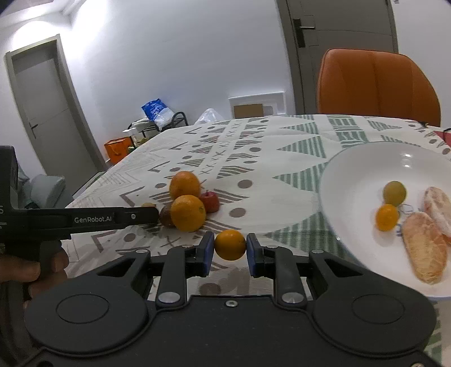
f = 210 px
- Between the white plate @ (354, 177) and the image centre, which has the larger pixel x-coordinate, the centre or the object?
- the object
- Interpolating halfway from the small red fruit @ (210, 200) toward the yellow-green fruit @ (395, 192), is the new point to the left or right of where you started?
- right
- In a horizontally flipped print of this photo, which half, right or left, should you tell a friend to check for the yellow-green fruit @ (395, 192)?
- left
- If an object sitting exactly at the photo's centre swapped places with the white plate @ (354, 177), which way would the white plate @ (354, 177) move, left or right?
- left
